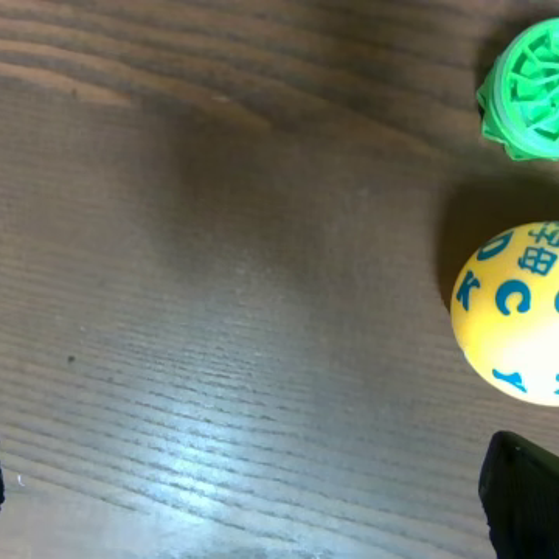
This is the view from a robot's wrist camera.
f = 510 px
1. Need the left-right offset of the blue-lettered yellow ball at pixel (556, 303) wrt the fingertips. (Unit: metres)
Right: 0.102 m.
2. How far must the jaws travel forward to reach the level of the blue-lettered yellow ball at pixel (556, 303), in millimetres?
68 mm.
